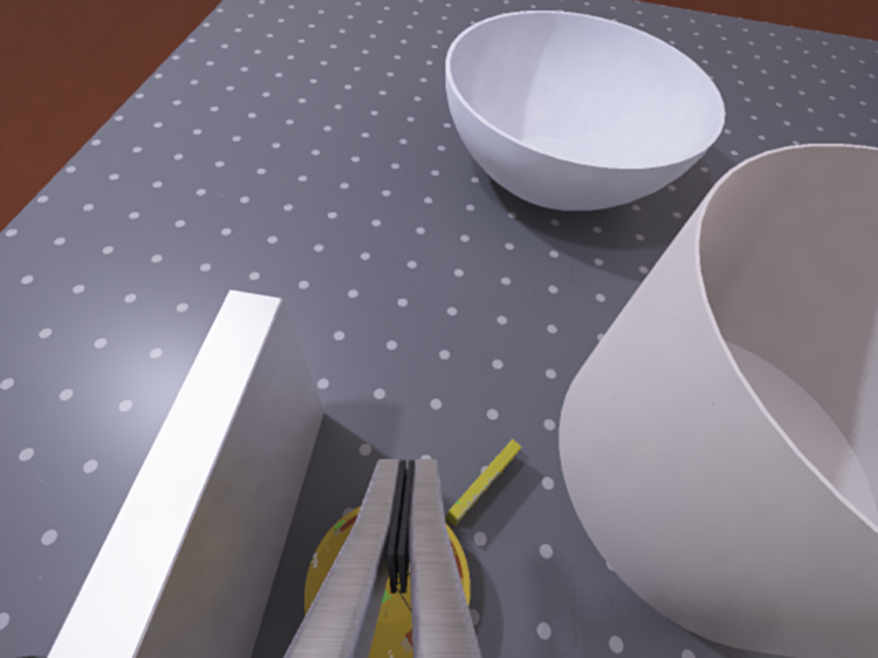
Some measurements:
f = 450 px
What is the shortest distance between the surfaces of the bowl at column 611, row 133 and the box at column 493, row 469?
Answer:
20 cm
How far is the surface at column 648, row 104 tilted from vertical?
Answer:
32 deg
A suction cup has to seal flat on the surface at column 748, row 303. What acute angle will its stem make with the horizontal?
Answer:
1 deg
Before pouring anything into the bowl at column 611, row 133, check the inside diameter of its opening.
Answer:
23 cm
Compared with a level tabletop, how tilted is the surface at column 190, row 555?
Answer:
90 deg
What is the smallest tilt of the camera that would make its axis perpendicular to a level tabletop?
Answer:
32 deg
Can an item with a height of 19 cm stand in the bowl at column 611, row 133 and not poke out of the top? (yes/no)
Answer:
No
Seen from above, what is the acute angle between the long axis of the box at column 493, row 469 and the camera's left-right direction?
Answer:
47 deg
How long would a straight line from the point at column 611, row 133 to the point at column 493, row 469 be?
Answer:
39 cm
